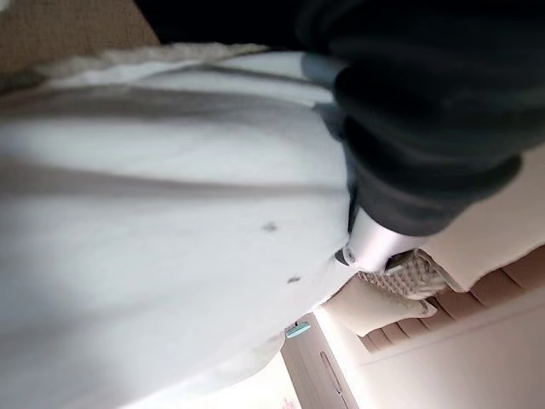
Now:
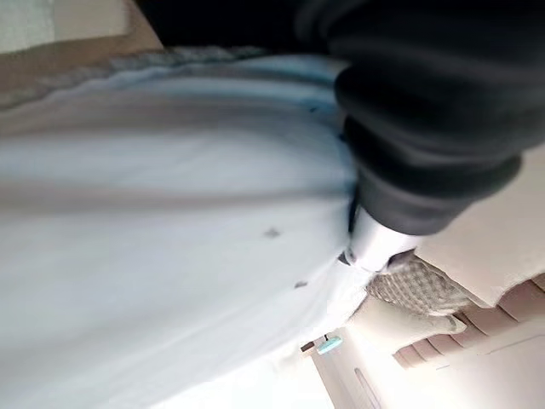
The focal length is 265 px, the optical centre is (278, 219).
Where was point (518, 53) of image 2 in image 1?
on the gripper
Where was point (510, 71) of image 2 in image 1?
on the gripper
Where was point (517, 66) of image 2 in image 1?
on the gripper
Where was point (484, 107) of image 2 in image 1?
on the gripper
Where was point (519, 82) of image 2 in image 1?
on the gripper
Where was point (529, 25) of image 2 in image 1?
on the gripper
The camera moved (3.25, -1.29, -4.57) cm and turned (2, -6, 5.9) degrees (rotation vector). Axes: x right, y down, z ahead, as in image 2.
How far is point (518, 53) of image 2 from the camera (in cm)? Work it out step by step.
Same point in image 1: it moves with the camera, so can't triangulate
Depth by eye ≈ 9.3 cm
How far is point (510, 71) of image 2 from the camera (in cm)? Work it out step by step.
Same point in image 1: it moves with the camera, so can't triangulate
Depth by eye ≈ 9.7 cm
